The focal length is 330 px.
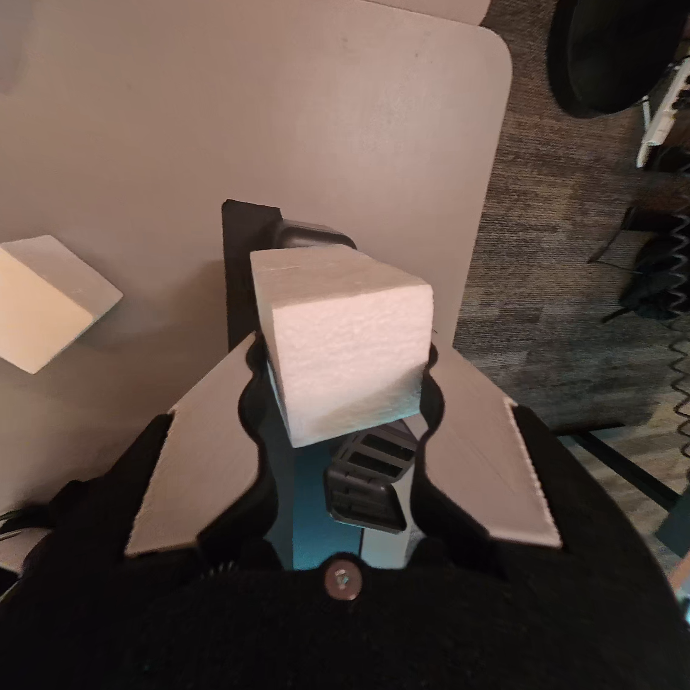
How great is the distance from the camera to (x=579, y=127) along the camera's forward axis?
107.9 cm

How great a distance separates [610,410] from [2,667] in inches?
87.32

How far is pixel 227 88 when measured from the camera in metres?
0.20

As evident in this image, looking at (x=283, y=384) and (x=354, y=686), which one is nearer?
(x=354, y=686)

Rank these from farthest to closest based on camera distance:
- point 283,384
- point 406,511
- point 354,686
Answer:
point 406,511 > point 283,384 > point 354,686

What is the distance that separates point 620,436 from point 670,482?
0.89 m

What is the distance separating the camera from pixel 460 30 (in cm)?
21.6

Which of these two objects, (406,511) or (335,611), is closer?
(335,611)

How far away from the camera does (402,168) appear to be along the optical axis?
0.782 feet

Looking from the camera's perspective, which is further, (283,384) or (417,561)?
(283,384)

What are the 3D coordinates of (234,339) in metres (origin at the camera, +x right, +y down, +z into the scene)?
(-0.083, -0.002, 0.253)

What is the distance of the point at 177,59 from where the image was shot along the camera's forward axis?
7.40 inches

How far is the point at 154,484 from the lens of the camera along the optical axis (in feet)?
0.23

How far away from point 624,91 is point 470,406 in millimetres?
1386

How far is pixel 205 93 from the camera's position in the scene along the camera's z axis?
0.20 m

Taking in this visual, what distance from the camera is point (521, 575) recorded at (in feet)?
0.17

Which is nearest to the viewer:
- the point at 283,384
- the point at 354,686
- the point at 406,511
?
the point at 354,686

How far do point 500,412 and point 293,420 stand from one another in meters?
0.06

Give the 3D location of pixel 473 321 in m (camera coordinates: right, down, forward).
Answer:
(0.488, -0.078, 1.267)

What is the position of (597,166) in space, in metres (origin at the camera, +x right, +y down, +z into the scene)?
(0.837, -0.583, 1.145)

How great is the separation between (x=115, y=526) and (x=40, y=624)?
16mm

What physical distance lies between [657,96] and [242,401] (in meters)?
1.60

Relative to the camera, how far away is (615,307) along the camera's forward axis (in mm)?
1428
